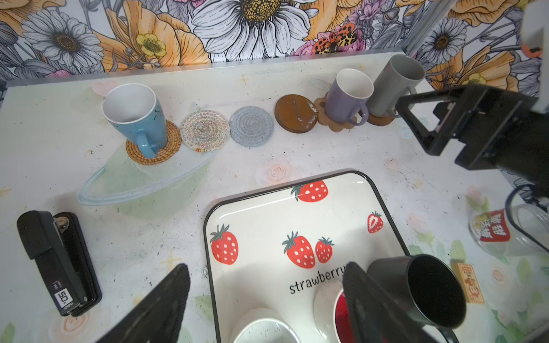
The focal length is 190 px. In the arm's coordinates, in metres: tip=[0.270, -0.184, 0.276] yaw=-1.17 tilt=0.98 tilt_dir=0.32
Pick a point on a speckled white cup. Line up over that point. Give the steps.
Speckled white cup: pixel (269, 330)
Spot straight below the gripper: (247, 280)
Gap right in the picture ≈ 0.036 m
Gap up in the picture ≈ -0.063 m
Picture right, in the arm's axes = (cos(yaw), sin(yaw)) = (cos(-1.17), sin(-1.17)) = (0.390, -0.921)
Picture up, in the arm's axes = (-sin(yaw), cos(yaw)) = (0.921, 0.390)
Move = gap right · picture right + gap up · picture up = 0.036 · (0.390, -0.921) + (-0.063) · (0.921, 0.390) = (-0.044, -0.058) m
New position = tip + move = (0.270, -0.184) + (-0.044, -0.058) = (0.226, -0.242) m
Length of the move = √((-0.044)² + (-0.058)²) = 0.073 m
Already lined up (within 0.02 m)? 0.073 ≥ 0.02, so no
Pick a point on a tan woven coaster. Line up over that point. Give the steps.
Tan woven coaster: pixel (170, 149)
Spot straight below the gripper: (247, 280)
Gap right in the picture ≈ -0.170 m
Gap up in the picture ≈ 0.227 m
Picture right, in the arm's axes = (cos(yaw), sin(yaw)) = (cos(-1.17), sin(-1.17)) = (0.390, -0.921)
Picture up, in the arm's axes = (-sin(yaw), cos(yaw)) = (0.921, 0.390)
Move = gap right · picture right + gap up · picture up = -0.170 · (0.390, -0.921) + 0.227 · (0.921, 0.390) = (0.143, 0.245) m
New position = tip + move = (0.270, -0.184) + (0.143, 0.245) = (0.413, 0.061) m
Length of the move = √(0.143² + 0.245²) = 0.284 m
Already lined up (within 0.02 m)? 0.284 ≥ 0.02, so no
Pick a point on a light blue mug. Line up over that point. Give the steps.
Light blue mug: pixel (130, 107)
Spot straight below the gripper: (247, 280)
Gap right in the picture ≈ -0.226 m
Gap up in the picture ≈ 0.261 m
Picture right, in the arm's axes = (cos(yaw), sin(yaw)) = (cos(-1.17), sin(-1.17)) = (0.390, -0.921)
Picture up, in the arm's axes = (-sin(yaw), cos(yaw)) = (0.921, 0.390)
Move = gap right · picture right + gap up · picture up = -0.226 · (0.390, -0.921) + 0.261 · (0.921, 0.390) = (0.152, 0.310) m
New position = tip + move = (0.270, -0.184) + (0.152, 0.310) = (0.422, 0.126) m
Length of the move = √(0.152² + 0.310²) = 0.345 m
Already lined up (within 0.02 m)? 0.345 ≥ 0.02, so no
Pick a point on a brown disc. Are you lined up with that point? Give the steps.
Brown disc: pixel (296, 112)
Spot straight below the gripper: (247, 280)
Gap right in the picture ≈ 0.108 m
Gap up in the picture ≈ 0.341 m
Picture right, in the arm's axes = (cos(yaw), sin(yaw)) = (cos(-1.17), sin(-1.17)) = (0.390, -0.921)
Picture up, in the arm's axes = (-sin(yaw), cos(yaw)) = (0.921, 0.390)
Move = gap right · picture right + gap up · picture up = 0.108 · (0.390, -0.921) + 0.341 · (0.921, 0.390) = (0.356, 0.034) m
New position = tip + move = (0.270, -0.184) + (0.356, 0.034) = (0.626, -0.150) m
Length of the move = √(0.356² + 0.034²) = 0.358 m
Lined up (within 0.02 m)? 0.358 ≥ 0.02, so no
